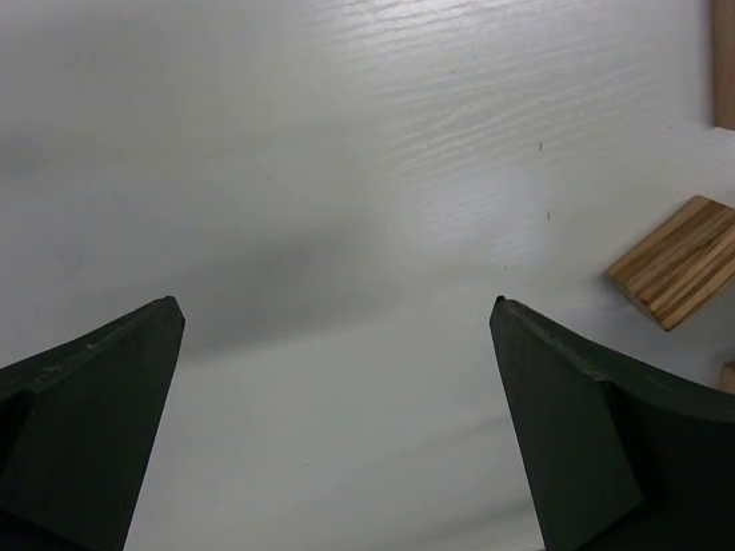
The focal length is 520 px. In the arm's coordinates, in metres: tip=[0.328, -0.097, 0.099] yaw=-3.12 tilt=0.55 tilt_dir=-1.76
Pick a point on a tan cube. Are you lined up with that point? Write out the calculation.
Tan cube: at (706, 244)
Spot straight below the gripper: (315, 219)
Offset right in the image: about 0.178 m
Offset up in the image: about -0.013 m
Image right, in the arm's axes = (cos(yaw), sin(yaw)) = (cos(-3.12), sin(-3.12)) = (-1.000, -0.022)
Image up, in the arm's axes = (-sin(yaw), cos(yaw)) = (0.022, -1.000)
Move = offset right * image right + offset up * image up = 0.178 * (-1.000, -0.022) + (-0.013) * (0.022, -1.000) = (-0.178, 0.009) m
Target = tip + move = (0.328, -0.097) + (-0.178, 0.009) = (0.150, -0.088) m
Distance to move = sqrt((-0.178)^2 + 0.009^2) = 0.178 m
Lined up (within 0.02 m)? 0.178 >= 0.02, so no
